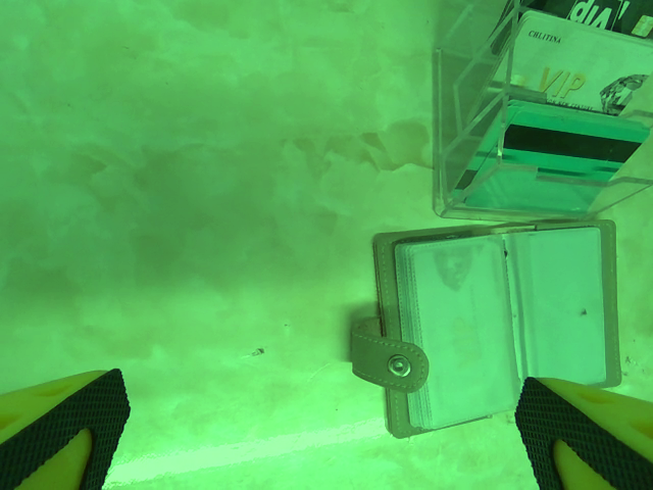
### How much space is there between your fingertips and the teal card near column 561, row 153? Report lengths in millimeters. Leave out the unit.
179

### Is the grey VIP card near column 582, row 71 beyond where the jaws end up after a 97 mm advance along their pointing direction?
Yes.

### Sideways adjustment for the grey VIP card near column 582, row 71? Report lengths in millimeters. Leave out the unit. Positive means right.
125

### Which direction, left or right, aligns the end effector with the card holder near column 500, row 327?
right

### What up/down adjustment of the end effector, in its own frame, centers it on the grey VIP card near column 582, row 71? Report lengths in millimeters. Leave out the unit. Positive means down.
-64

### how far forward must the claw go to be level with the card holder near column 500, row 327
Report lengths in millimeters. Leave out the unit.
108

